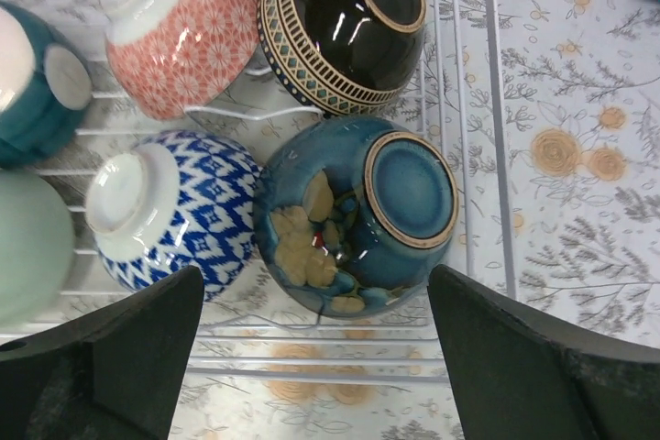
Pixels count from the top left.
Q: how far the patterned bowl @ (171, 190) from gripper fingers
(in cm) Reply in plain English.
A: approx 10.1 cm
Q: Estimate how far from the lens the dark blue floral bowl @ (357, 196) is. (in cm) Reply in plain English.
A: I'd estimate 18.4 cm.
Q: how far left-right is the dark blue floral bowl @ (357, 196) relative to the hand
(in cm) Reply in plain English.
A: Just about 2.0 cm right.
